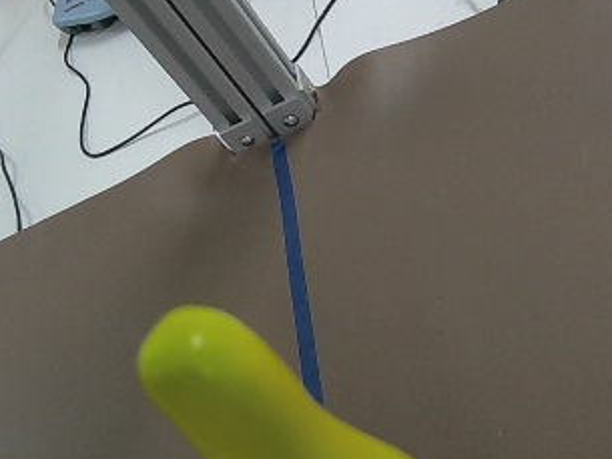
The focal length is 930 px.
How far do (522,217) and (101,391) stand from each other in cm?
27.1

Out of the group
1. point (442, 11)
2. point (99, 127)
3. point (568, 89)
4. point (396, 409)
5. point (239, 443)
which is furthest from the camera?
point (99, 127)

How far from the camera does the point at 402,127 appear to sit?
1.868 feet

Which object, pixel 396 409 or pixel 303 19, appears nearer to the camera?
pixel 396 409

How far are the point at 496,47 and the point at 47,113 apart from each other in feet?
1.892

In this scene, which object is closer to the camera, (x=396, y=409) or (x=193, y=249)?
(x=396, y=409)

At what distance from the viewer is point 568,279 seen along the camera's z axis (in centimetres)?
46.1

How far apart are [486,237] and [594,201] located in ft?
0.191

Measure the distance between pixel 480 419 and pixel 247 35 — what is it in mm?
259

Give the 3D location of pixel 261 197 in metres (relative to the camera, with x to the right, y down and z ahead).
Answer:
(-0.028, -0.021, 0.594)

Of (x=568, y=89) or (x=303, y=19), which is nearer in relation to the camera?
(x=568, y=89)

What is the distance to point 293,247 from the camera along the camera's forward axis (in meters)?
0.559

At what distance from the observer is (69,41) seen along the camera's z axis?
1.050 metres

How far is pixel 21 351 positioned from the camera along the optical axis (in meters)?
0.624

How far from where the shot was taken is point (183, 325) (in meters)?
0.136

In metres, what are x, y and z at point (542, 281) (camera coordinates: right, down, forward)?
(0.117, 0.025, 0.467)

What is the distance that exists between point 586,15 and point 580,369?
226 mm

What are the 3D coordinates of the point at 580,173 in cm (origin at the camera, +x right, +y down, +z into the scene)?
(14.5, -3.0, 49.0)

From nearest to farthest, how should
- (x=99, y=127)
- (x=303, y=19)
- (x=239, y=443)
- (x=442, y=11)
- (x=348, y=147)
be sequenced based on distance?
(x=239, y=443)
(x=348, y=147)
(x=442, y=11)
(x=303, y=19)
(x=99, y=127)

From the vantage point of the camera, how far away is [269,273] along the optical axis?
0.556 m

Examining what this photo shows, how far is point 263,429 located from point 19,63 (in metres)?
1.025

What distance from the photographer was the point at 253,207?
59.3 centimetres

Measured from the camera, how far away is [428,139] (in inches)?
21.80
